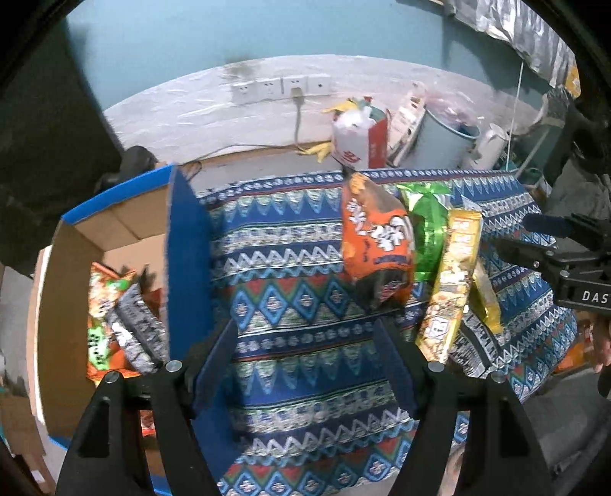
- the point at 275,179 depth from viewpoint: 12 inches
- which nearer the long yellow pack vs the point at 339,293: the long yellow pack
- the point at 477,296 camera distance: 9 inches
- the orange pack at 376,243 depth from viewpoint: 8 inches
